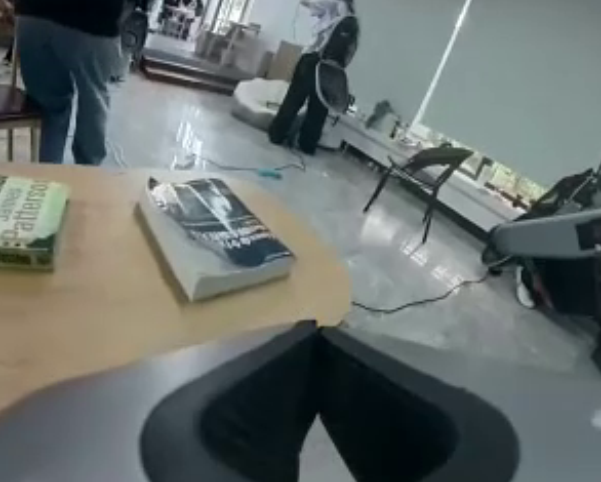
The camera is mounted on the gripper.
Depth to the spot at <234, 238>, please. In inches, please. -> about 19.5 inches
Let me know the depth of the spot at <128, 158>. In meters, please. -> about 1.574 meters
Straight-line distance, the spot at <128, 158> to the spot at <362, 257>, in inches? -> about 54.8 inches
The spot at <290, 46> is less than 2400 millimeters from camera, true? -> no
